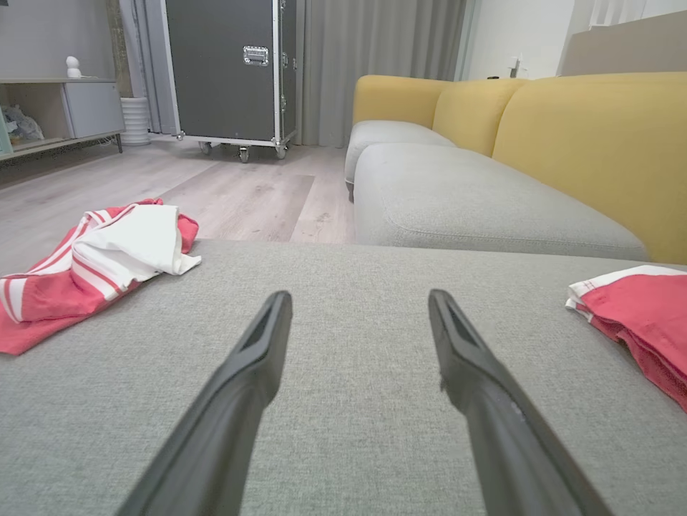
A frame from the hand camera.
closer to viewer the spot at pixel (x=469, y=140) vs the spot at pixel (x=79, y=476) - the spot at pixel (x=79, y=476)
camera range gap the spot at pixel (x=465, y=42) over the spot at pixel (x=54, y=448) - 2.93 meters
the spot at pixel (x=458, y=261) z distance from camera - 0.43 meters
the spot at pixel (x=153, y=160) depth - 2.49 meters
distance from camera to the spot at pixel (x=355, y=59) - 3.35 meters
